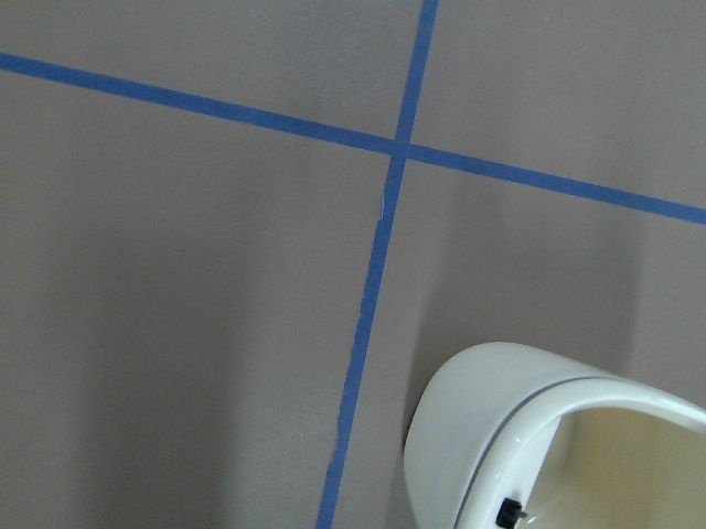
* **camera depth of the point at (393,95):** 32.4 centimetres
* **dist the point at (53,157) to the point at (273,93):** 13.7 centimetres
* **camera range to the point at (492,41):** 32.9 centimetres
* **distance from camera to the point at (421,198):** 32.7 centimetres
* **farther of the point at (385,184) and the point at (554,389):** the point at (385,184)
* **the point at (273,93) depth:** 31.7 centimetres
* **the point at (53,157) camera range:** 30.6 centimetres
